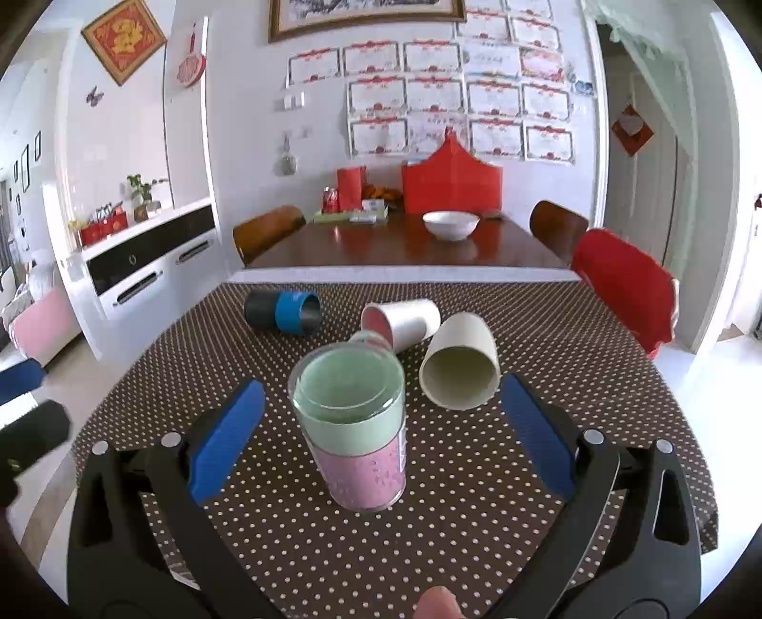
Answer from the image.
How much is the width of the black-and-blue cup at (283, 312)? A rough figure will do. Answer: 7 cm
How far does the dotted tablecloth at (484, 516) lie from the point of view of this shot? A rough figure will do. Answer: 18 cm
How far away from the viewer does the black-and-blue cup at (283, 312) sit? A rough figure will do. Answer: 41 cm
distance from camera to the cream cup at (459, 366)? A rough figure will do. Answer: 33 cm
